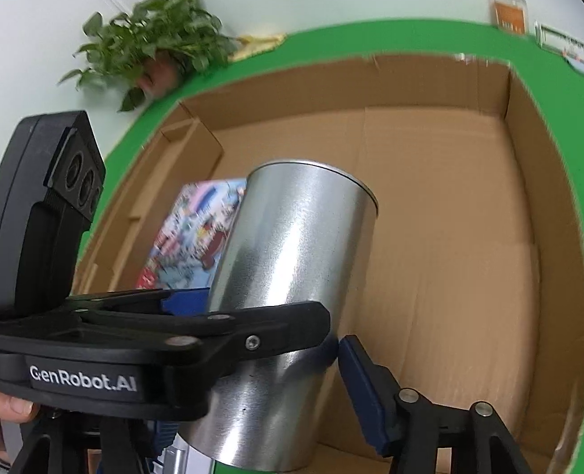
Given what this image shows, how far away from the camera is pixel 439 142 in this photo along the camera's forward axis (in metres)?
0.227

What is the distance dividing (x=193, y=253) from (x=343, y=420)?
6.90 inches

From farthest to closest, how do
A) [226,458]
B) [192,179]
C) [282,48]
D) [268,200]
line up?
[282,48]
[192,179]
[268,200]
[226,458]

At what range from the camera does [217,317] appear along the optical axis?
79 mm

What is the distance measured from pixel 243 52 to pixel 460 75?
0.629 metres

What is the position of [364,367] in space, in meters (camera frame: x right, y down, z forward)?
(0.027, 0.047, 0.091)

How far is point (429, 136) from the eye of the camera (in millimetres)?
234

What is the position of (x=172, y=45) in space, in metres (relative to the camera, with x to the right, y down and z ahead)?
(-0.290, -0.511, 0.543)

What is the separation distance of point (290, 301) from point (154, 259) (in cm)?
19.2

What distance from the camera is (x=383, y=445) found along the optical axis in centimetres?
5.9

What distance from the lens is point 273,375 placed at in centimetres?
9.5

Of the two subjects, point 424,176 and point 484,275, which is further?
point 424,176

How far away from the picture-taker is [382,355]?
0.163 meters

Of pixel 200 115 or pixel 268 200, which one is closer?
pixel 268 200

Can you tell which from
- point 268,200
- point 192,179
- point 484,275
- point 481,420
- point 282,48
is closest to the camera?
point 481,420

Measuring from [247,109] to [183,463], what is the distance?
1.277ft

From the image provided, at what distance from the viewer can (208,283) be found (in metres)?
0.201

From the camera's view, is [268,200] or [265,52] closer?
[268,200]

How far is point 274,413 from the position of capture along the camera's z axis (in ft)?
0.301

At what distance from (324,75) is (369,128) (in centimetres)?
7.3

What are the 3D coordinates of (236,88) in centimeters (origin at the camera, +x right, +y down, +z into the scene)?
(-6.3, -18.4, 29.9)

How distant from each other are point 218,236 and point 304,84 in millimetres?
191

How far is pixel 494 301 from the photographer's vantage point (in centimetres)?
14.7
